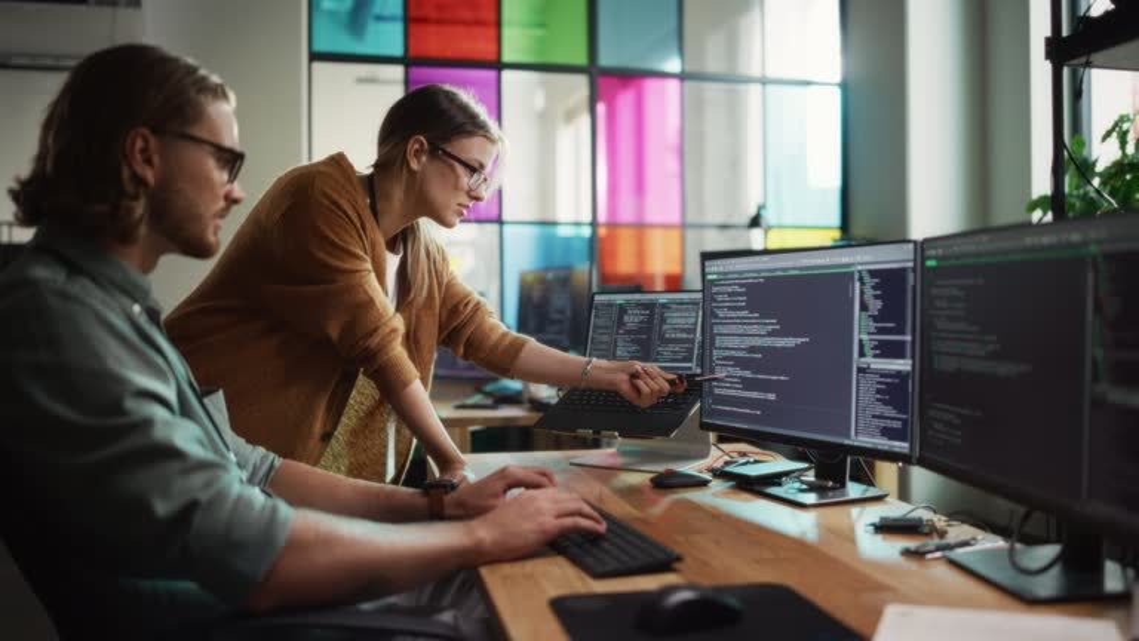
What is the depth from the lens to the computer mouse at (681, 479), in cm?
172.2
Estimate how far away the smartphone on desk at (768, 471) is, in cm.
175.8
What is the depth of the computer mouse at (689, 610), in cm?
91.0
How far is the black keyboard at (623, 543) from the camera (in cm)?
118.2
